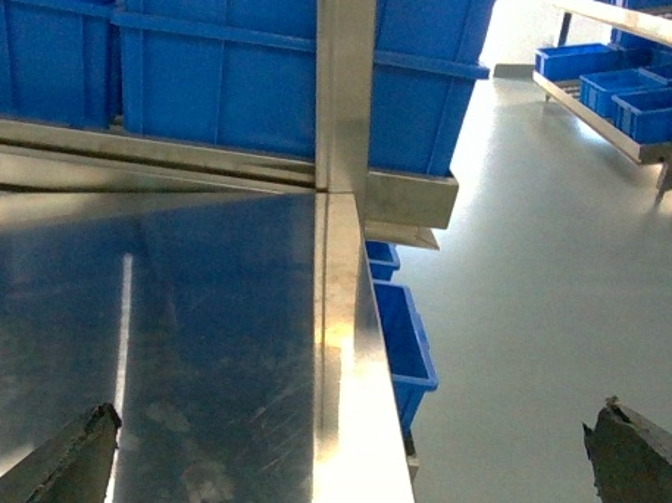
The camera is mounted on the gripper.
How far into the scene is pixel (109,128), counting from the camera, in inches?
I'd estimate 32.6 in.
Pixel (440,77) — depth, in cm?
Around 77.9 cm.
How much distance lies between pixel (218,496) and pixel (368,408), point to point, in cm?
They're about 12.3 cm apart.
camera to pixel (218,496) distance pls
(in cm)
Depth: 33.2 cm.
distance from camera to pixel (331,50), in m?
Estimated at 0.675 m.
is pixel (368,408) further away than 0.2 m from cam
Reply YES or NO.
YES
